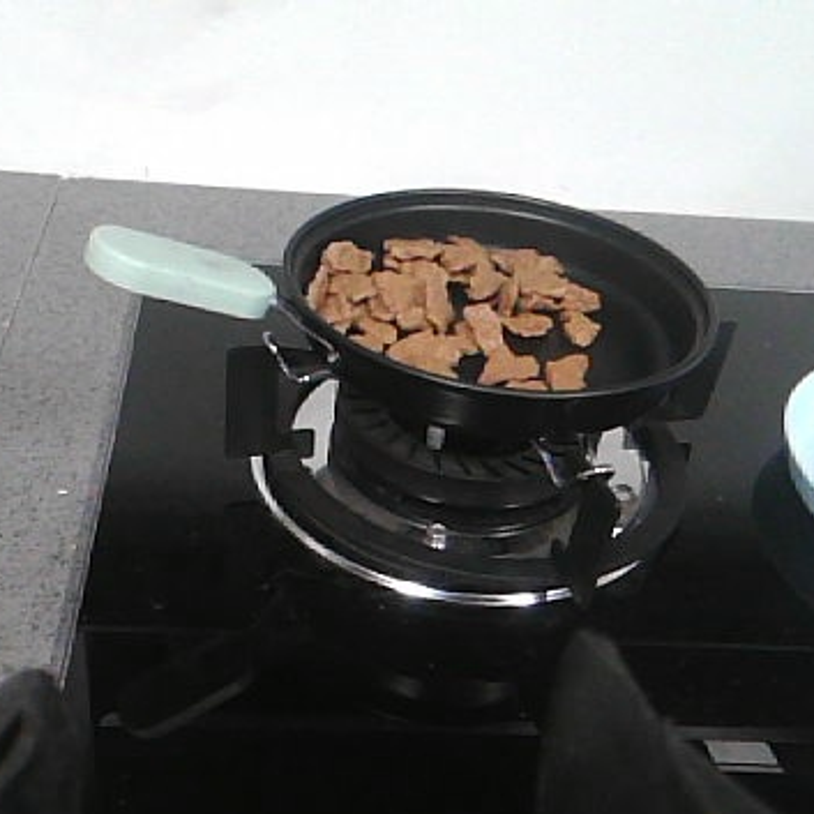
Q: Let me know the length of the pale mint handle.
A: 0.063 metres
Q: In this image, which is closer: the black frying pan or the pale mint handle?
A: the pale mint handle
